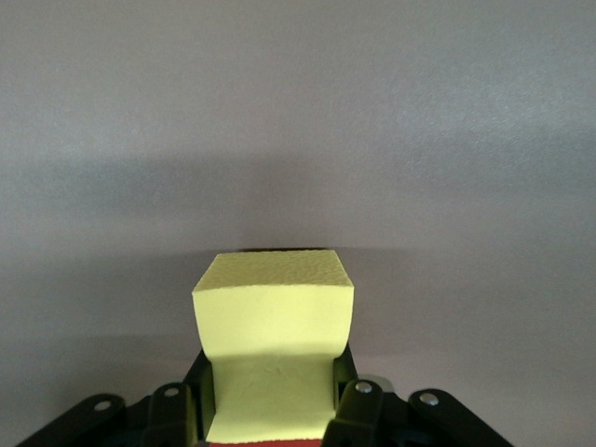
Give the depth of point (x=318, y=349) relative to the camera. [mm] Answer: 131 millimetres
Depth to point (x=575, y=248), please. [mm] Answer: 191 millimetres
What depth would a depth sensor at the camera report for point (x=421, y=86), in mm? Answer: 180 millimetres
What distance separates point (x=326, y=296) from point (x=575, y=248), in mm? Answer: 153 millimetres
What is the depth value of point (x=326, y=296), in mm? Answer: 128 millimetres
